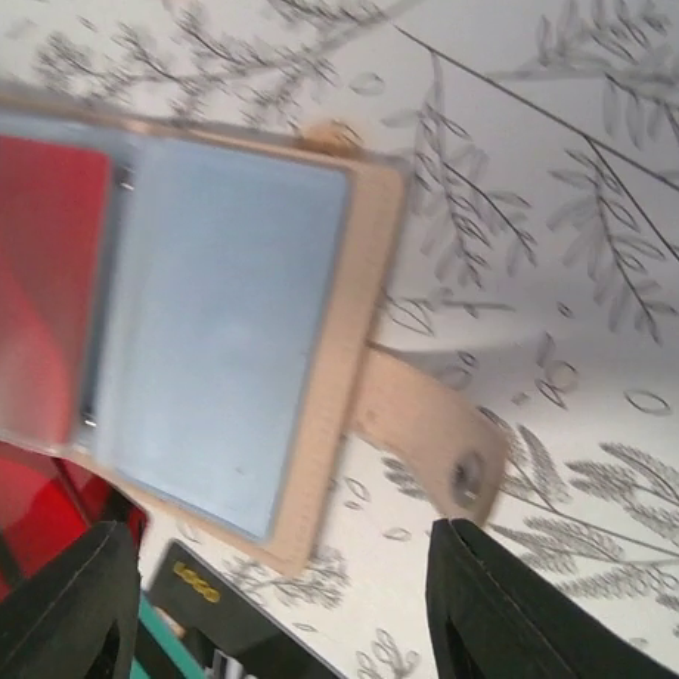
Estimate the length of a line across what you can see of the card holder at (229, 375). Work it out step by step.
Real size ≈ 10.5 cm
Edge pixels: (141, 503), (213, 130)
Size in the image = √((213 - 141)² + (503 - 130)²) = 380 px
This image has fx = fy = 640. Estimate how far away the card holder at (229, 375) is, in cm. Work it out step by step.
Distance = focal length × real size / size in the image = 640 × 10.5 / 380 = 17.7 cm
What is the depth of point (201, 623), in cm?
18.2
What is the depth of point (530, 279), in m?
0.135
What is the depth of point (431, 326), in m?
0.145
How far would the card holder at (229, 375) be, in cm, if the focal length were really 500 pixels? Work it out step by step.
Distance = focal length × real size / size in the image = 500 × 10.5 / 380 = 13.8 cm
